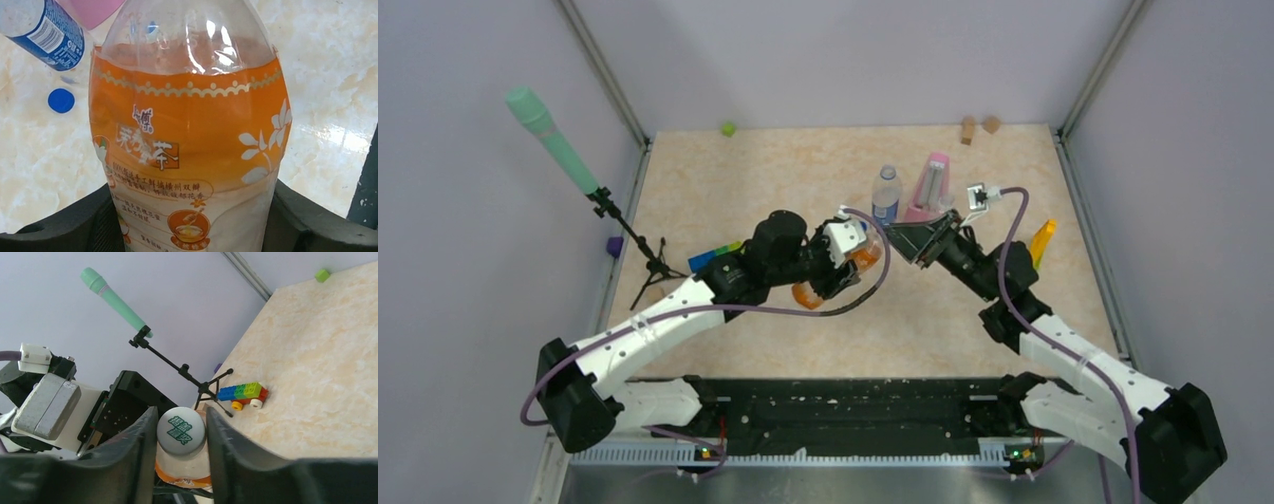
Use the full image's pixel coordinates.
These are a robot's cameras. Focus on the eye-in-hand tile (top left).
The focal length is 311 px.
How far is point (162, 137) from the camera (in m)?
0.073
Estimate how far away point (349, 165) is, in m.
0.342
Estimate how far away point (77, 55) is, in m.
0.322
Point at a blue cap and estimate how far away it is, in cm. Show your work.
Location: (61, 100)
Opposite edges: (52, 91), (70, 109)
Apparent size = √((70 - 52)² + (109 - 91)²) = 25 px
Physical size ≈ 3.1 cm
Depth = focal length · physical size / apparent size = 311 · 3.1 / 25 = 38.6 cm
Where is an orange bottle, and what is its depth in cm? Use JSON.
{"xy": [190, 122], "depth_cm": 7.1}
